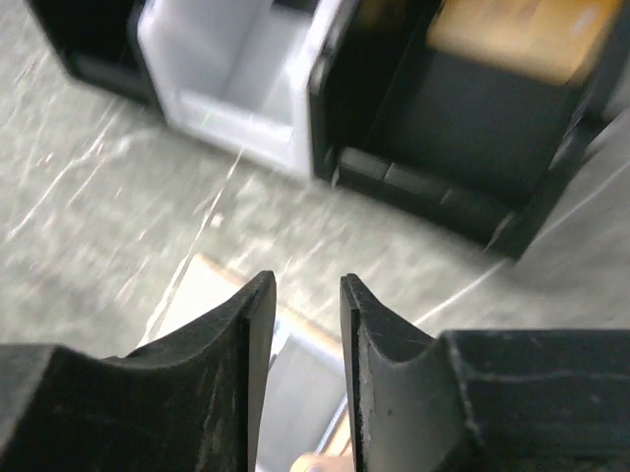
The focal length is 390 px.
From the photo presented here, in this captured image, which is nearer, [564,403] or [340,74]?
[564,403]

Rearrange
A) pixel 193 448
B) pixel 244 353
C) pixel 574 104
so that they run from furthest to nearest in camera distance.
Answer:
pixel 574 104 > pixel 244 353 > pixel 193 448

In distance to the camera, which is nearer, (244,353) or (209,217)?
(244,353)

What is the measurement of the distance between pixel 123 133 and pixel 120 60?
6.2cm

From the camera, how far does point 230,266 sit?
28.0 cm

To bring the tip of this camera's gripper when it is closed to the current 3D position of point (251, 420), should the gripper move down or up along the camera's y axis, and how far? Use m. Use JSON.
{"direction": "down", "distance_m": 0.029}

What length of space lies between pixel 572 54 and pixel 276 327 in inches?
9.37

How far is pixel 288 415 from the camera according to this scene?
25.3 centimetres

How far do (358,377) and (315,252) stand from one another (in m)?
0.183

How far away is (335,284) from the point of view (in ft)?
0.822

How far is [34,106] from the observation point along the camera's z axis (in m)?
0.378

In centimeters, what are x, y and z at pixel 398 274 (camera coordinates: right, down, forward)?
(4.6, 2.5, 23.7)

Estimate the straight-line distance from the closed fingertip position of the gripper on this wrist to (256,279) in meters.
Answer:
0.025

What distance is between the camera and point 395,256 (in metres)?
0.238

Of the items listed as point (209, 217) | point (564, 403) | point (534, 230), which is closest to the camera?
point (564, 403)

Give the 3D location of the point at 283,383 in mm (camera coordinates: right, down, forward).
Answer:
(-26, 100, 257)

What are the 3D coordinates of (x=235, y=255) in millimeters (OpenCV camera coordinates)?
(-62, 16, 279)

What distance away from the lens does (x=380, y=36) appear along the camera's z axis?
210 millimetres

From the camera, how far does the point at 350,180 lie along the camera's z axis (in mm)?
223

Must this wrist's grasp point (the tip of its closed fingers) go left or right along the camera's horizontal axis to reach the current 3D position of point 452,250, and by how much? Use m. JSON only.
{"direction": "right", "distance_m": 0.079}

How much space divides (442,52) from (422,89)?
0.082 ft

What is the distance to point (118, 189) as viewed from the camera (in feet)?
1.073

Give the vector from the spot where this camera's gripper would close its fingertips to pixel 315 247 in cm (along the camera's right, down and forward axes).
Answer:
(-0.1, -0.7, 10.8)

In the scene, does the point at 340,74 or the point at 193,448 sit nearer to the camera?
the point at 193,448

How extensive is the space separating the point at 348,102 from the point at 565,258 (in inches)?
5.65

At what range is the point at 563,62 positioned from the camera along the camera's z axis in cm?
20.9

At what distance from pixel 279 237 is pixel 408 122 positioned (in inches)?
4.46
